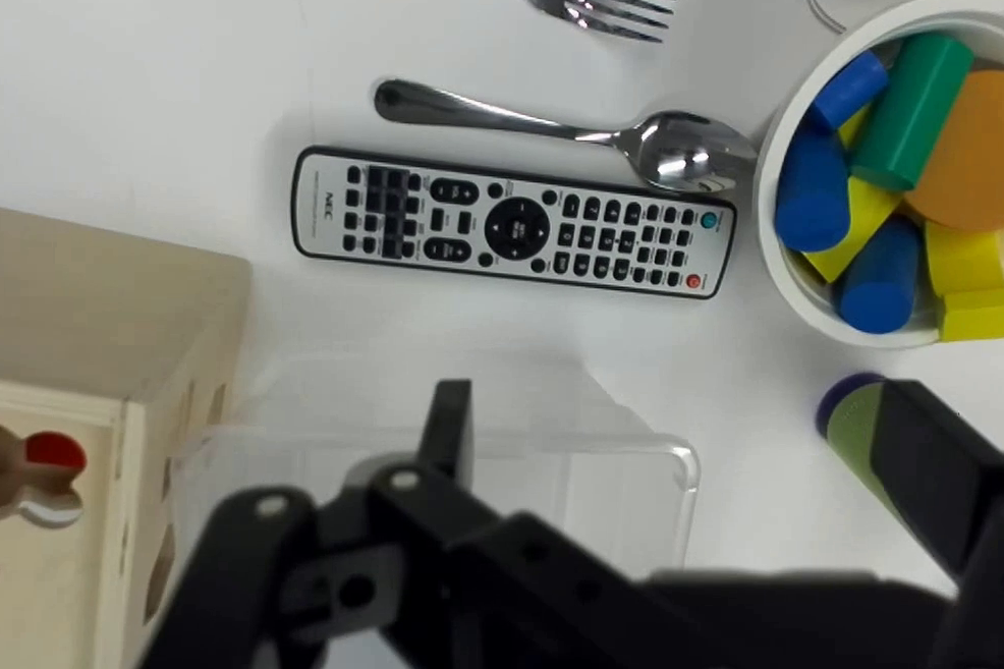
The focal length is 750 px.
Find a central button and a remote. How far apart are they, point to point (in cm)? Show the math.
Central button: pixel (518, 227), depth ≈ 34.8 cm
Remote: pixel (405, 212), depth ≈ 33.8 cm
Difference in the image plane ≈ 5.1 cm
Depth difference = 34.8 − 33.8 = 1.0 cm
Total distance = √(difference in the image plane² + depth difference²) = √(5.1² + 1.0²) = 5.2 cm
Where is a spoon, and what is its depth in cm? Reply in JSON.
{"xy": [685, 151], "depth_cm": 35.0}
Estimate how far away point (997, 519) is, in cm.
9.8
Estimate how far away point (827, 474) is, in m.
0.452
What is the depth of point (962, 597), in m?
0.084
